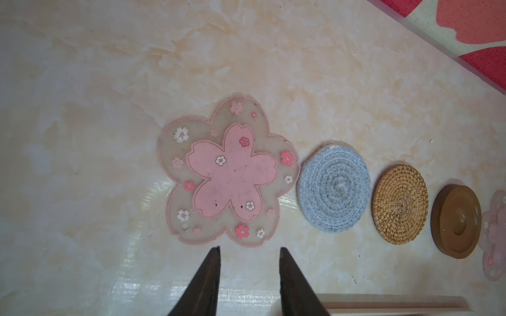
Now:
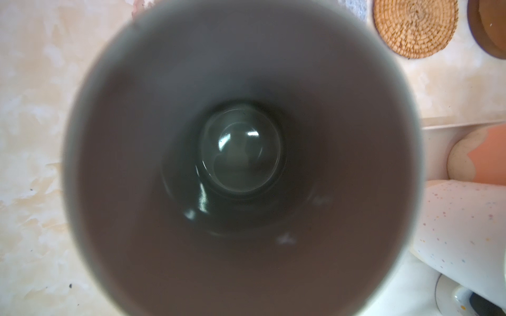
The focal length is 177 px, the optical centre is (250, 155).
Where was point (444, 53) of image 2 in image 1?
[412, 243]
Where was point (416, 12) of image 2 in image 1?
[401, 206]
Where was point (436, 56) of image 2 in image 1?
[406, 245]
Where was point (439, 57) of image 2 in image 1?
[408, 245]
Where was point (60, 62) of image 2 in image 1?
[46, 169]
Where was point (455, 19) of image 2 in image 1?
[424, 219]
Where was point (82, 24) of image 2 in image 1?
[94, 131]
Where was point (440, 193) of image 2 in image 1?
out of view
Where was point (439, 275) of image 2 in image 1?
out of view
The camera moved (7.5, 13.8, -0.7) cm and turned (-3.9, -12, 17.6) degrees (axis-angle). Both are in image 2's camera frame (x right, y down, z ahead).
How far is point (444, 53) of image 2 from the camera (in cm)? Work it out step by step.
In image 1: (412, 243)
Lens distortion: small, but non-square pixels can throw off triangulation
Depth by eye ≈ 22.1 cm
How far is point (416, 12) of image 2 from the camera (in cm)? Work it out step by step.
In image 1: (401, 206)
Lens distortion: small, but non-square pixels can throw off triangulation
Depth by eye ≈ 21.2 cm
